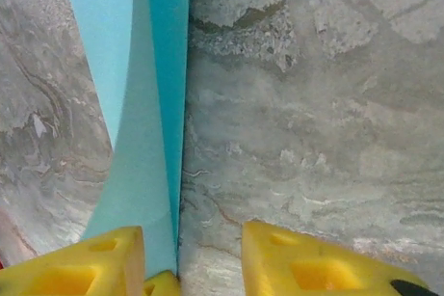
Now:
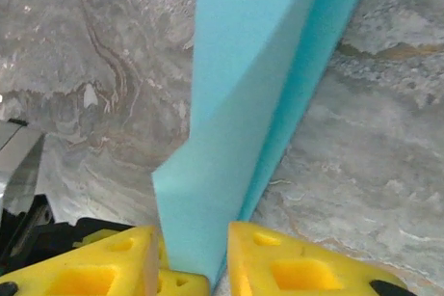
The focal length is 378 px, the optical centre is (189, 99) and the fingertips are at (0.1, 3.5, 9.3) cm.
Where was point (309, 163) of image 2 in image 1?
[216, 149]
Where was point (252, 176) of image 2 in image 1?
[168, 171]
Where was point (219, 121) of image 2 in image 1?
[127, 125]
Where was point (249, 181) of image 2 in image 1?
[167, 176]
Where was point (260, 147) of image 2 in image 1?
[162, 142]
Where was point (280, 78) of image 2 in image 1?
[152, 70]
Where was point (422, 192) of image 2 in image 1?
[310, 156]
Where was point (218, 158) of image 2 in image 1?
[140, 162]
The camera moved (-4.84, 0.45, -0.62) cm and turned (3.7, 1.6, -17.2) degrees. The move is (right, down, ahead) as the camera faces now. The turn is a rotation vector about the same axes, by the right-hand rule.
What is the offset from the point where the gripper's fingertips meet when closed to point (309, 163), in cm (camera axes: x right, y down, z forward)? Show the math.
Match in image 1: (216, 149)
Lens distortion: small
With the camera's turn undone = (216, 149) rotated by (-3.7, -1.6, 17.2) degrees = (186, 178)
Parallax in x = 186 − 309 = -123 px
Pixels from centre = 186 − 189 = -3 px
Depth = (focal length × move right − pixels from centre × move ahead) ÷ parallax = (378 × (-4.84) − (-3) × (-0.62)) ÷ (-123) = (-1829.52 − 1.86) ÷ (-123) = -1831.38 ÷ (-123) = 14.9 cm
Right of the camera = (x − centre x) × depth ÷ focal length = (309 − 189) × 14.9 ÷ 378 = 4.7 cm
Down from the camera = (y − centre y) × depth ÷ focal length = (163 − 99) × 14.9 ÷ 378 = 2.5 cm
Offset = (right, down, depth) − fingertips = (4.7, 2.5, 14.9) − (0.1, 3.5, 9.3) = (4.6, -1.0, 5.6) cm
If I closed now, would that point be between the fingertips? no
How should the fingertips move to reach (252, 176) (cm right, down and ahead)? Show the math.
Match in image 1: (168, 171)
Lens distortion: small
With the camera's turn undone = (168, 171) rotated by (-3.7, -1.6, 17.2) degrees = (133, 185)
Parallax in x = 133 − 252 = -119 px
Pixels from centre = 133 − 189 = -56 px
Depth = (focal length × move right − pixels from centre × move ahead) ÷ parallax = (378 × (-4.84) − (-56) × (-0.62)) ÷ (-119) = (-1829.52 − 34.72) ÷ (-119) = -1864.24 ÷ (-119) = 15.7 cm
Right of the camera = (x − centre x) × depth ÷ focal length = (252 − 189) × 15.7 ÷ 378 = 2.6 cm
Down from the camera = (y − centre y) × depth ÷ focal length = (176 − 99) × 15.7 ÷ 378 = 3.2 cm
Offset = (right, down, depth) − fingertips = (2.6, 3.2, 15.7) − (0.1, 3.5, 9.3) = (2.5, -0.3, 6.4) cm
If I closed now, would that point be between the fingertips? no
